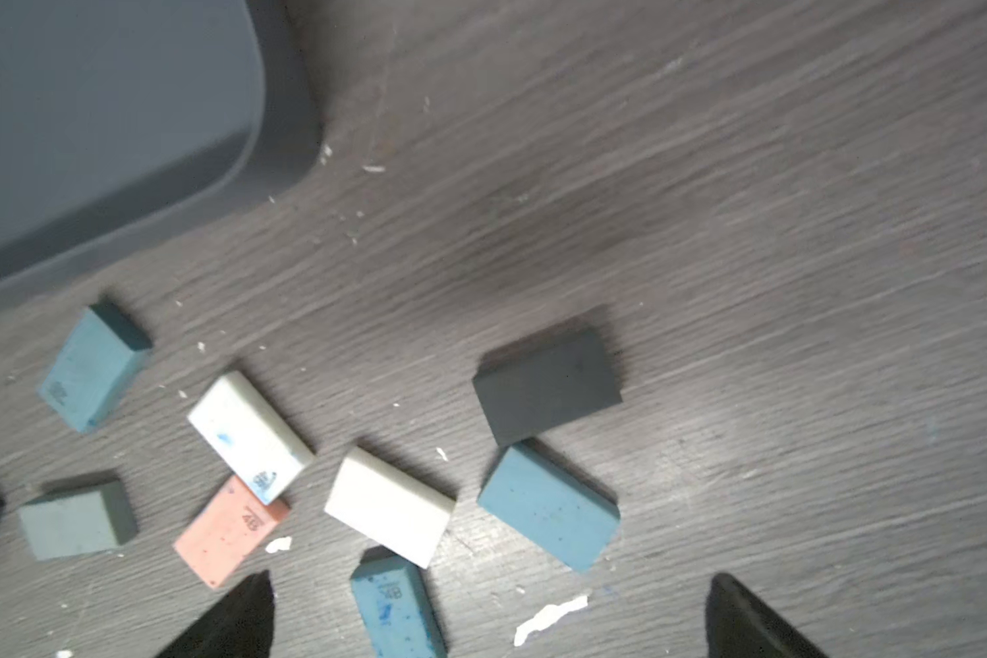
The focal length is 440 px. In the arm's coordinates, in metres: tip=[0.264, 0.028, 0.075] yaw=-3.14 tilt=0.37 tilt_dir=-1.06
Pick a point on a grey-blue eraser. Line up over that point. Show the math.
Grey-blue eraser: pixel (530, 496)
Where the gripper would land: (533, 472)
Gap right in the image: about -0.001 m
Gap up in the image: about -0.008 m
Image right, in the arm's axes = (cos(yaw), sin(yaw)) = (cos(-3.14), sin(-3.14)) = (-1.000, -0.002)
Image up, in the arm's axes = (-sin(yaw), cos(yaw)) = (0.002, -1.000)
Move = gap right * image right + gap up * image up = -0.001 * (-1.000, -0.002) + (-0.008) * (0.002, -1.000) = (0.001, 0.008) m
Target = tip + move = (0.264, 0.028) + (0.001, 0.008) = (0.265, 0.036) m
Distance to move = sqrt(0.001^2 + 0.008^2) = 0.008 m
Already lined up (within 0.02 m)? 0.008 < 0.02, so yes
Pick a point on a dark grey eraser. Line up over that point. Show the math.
Dark grey eraser: pixel (547, 389)
Where the gripper would land: (533, 472)
Gap right in the image: about 0.005 m
Gap up in the image: about 0.028 m
Image right, in the arm's axes = (cos(yaw), sin(yaw)) = (cos(-3.14), sin(-3.14)) = (-1.000, -0.002)
Image up, in the arm's axes = (-sin(yaw), cos(yaw)) = (0.002, -1.000)
Move = gap right * image right + gap up * image up = 0.005 * (-1.000, -0.002) + 0.028 * (0.002, -1.000) = (-0.005, -0.028) m
Target = tip + move = (0.264, 0.028) + (-0.005, -0.028) = (0.259, 0.000) m
Distance to move = sqrt((-0.005)^2 + (-0.028)^2) = 0.028 m
Already lined up (within 0.02 m)? 0.028 >= 0.02, so no
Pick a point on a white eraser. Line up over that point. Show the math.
White eraser: pixel (385, 504)
Where the gripper would land: (533, 472)
Gap right in the image: about -0.054 m
Gap up in the image: about -0.016 m
Image right, in the arm's axes = (cos(yaw), sin(yaw)) = (cos(-3.14), sin(-3.14)) = (-1.000, -0.002)
Image up, in the arm's axes = (-sin(yaw), cos(yaw)) = (0.002, -1.000)
Move = gap right * image right + gap up * image up = -0.054 * (-1.000, -0.002) + (-0.016) * (0.002, -1.000) = (0.054, 0.016) m
Target = tip + move = (0.264, 0.028) + (0.054, 0.016) = (0.318, 0.044) m
Distance to move = sqrt(0.054^2 + 0.016^2) = 0.056 m
Already lined up (within 0.02 m)? 0.056 >= 0.02, so no
